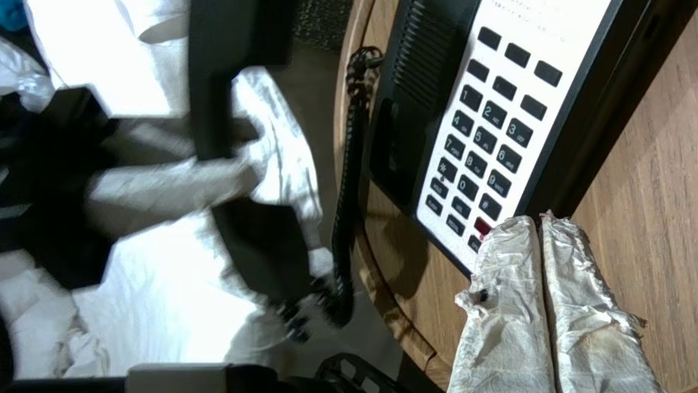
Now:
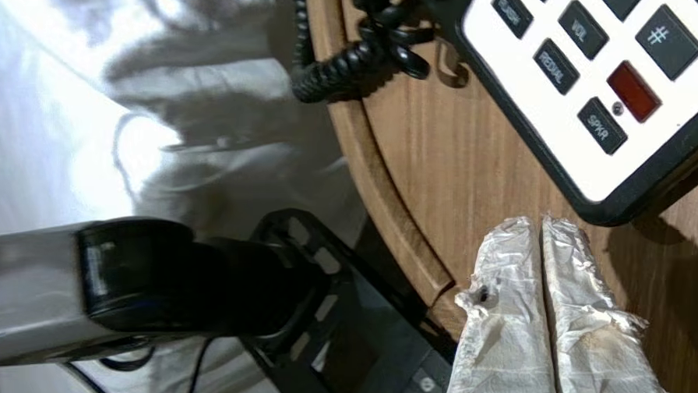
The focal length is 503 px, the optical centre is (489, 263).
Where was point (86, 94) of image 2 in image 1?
[206, 294]
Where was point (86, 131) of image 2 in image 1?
[199, 319]
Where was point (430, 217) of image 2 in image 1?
[418, 317]
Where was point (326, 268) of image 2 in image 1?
[369, 392]
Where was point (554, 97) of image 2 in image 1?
[454, 235]
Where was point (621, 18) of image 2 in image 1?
[469, 197]
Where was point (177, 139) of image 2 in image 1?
[261, 311]
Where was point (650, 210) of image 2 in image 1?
hidden
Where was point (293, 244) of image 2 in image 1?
[344, 378]
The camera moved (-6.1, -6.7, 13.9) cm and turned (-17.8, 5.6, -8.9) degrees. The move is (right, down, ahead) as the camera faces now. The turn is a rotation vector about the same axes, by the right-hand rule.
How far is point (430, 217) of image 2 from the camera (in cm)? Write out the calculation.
In image 1: (418, 317)
Lens distortion: small
Without the rotation = (418, 317) rotated by (17.8, -5.6, 8.9) degrees = (370, 143)
Disparity in y = 143 - 217 = -74 px
Pixels from centre = 143 - 263 = -120 px
Depth = (focal length * move down - pixels from centre * move ahead) / disparity = (503 * (-6.7) - (-120) * 13.9) / (-74) = (-3370.1 - (-1668)) / (-74) = -1702.1 / (-74) = 23.0 cm
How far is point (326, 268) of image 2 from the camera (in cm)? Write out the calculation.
In image 1: (369, 392)
Lens distortion: small
Without the rotation = (369, 392) rotated by (17.8, -5.6, 8.9) degrees = (312, 211)
Disparity in y = 211 - 268 = -57 px
Pixels from centre = 211 - 263 = -52 px
Depth = (focal length * move down - pixels from centre * move ahead) / disparity = (503 * (-6.7) - (-52) * 13.9) / (-57) = (-3370.1 - (-722.8)) / (-57) = -2647.3 / (-57) = 46.4 cm
